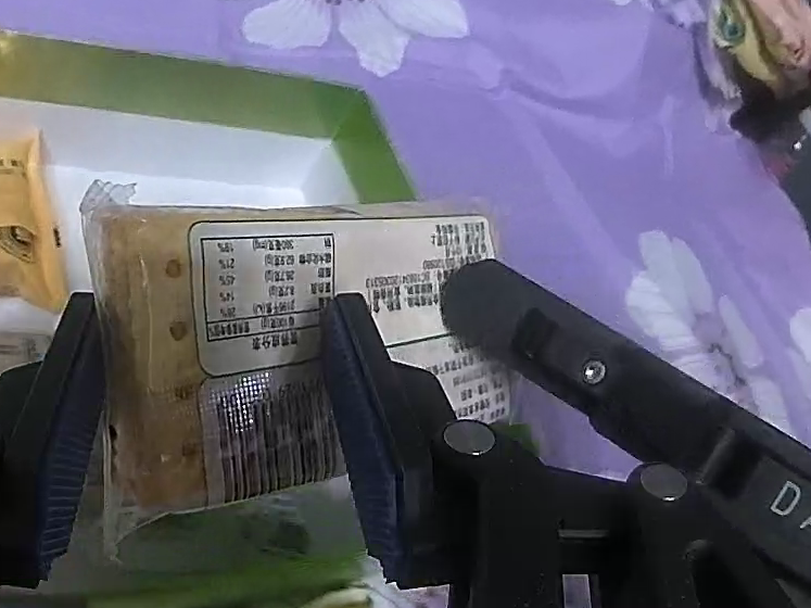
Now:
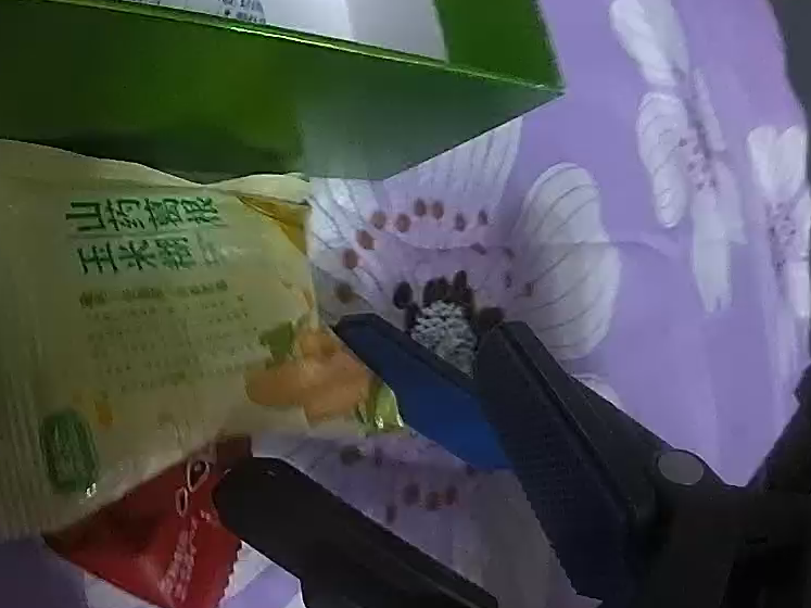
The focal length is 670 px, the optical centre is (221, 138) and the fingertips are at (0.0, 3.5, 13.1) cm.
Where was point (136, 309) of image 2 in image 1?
out of view
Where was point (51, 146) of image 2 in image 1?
out of view
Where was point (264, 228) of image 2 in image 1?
out of view
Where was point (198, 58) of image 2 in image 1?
[278, 565]
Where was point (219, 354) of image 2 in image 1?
out of view
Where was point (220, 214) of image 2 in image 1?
out of view
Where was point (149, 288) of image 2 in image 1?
out of view
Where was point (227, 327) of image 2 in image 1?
out of view
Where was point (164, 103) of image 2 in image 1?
[255, 585]
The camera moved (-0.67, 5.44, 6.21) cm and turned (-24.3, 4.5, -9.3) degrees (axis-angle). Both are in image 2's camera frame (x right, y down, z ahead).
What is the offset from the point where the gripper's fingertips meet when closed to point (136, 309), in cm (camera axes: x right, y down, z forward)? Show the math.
In image 1: out of view, so can't triangulate
Estimated depth ≈ 11.9 cm
Right of the camera = (x − centre x) × depth ÷ focal length = (136 − 221) × 11.9 ÷ 670 = -1.5 cm
Down from the camera = (y − centre y) × depth ÷ focal length = (309 − 138) × 11.9 ÷ 670 = 3.0 cm
From the fingertips = (right, down, depth) − fingertips = (-1.5, 3.0, 11.9) − (0.0, 3.5, 13.1) = (-1.5, -0.5, -1.2) cm
Between the fingers? yes
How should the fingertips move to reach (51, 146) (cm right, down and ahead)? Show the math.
In image 1: out of view, so can't triangulate
Estimated depth ≈ 14.5 cm
Right of the camera = (x − centre x) × depth ÷ focal length = (51 − 221) × 14.5 ÷ 670 = -3.7 cm
Down from the camera = (y − centre y) × depth ÷ focal length = (146 − 138) × 14.5 ÷ 670 = 0.2 cm
From the fingertips = (right, down, depth) − fingertips = (-3.7, 0.2, 14.5) − (0.0, 3.5, 13.1) = (-3.7, -3.3, 1.4) cm
Between the fingers? no
